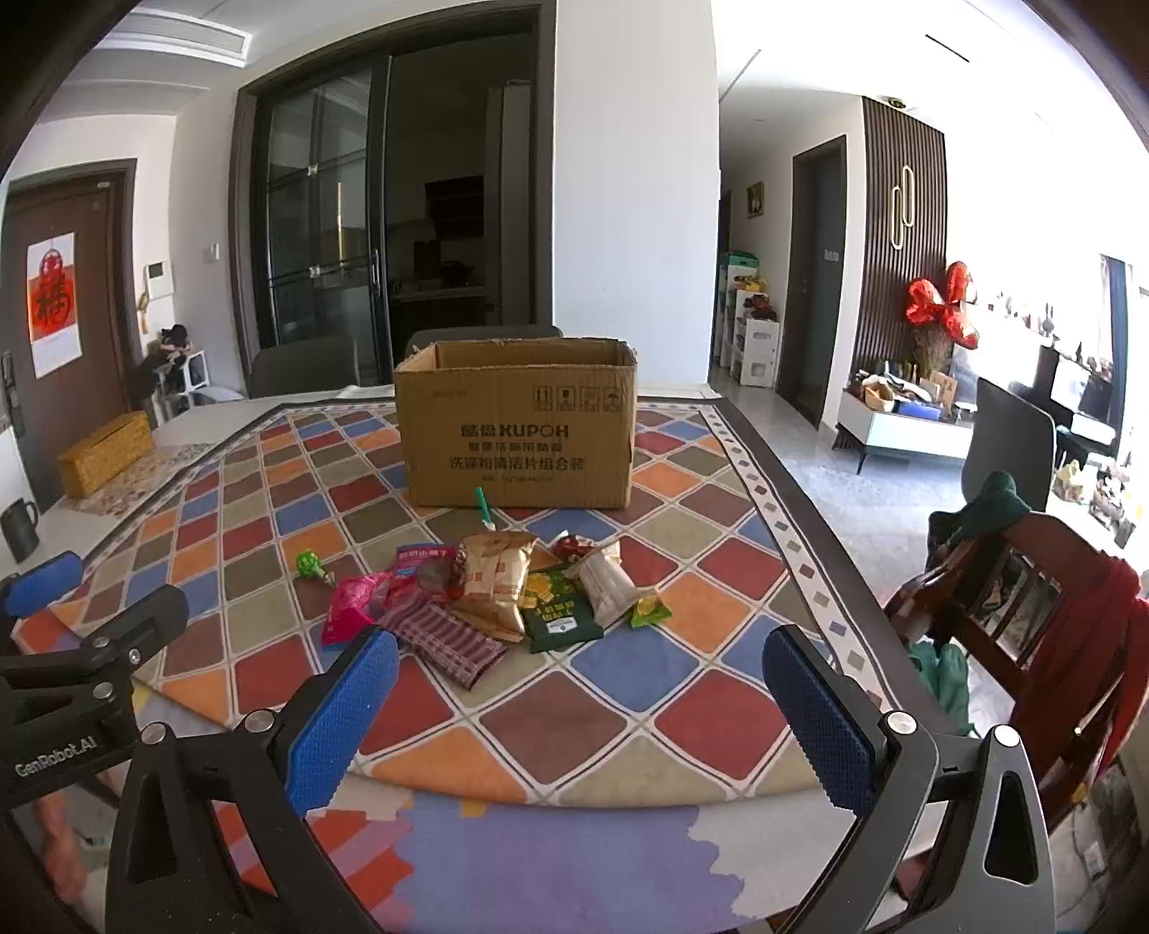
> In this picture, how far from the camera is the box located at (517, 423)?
Roughly 15.9 in.
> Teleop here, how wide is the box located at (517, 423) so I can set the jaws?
Roughly 9.0 in.
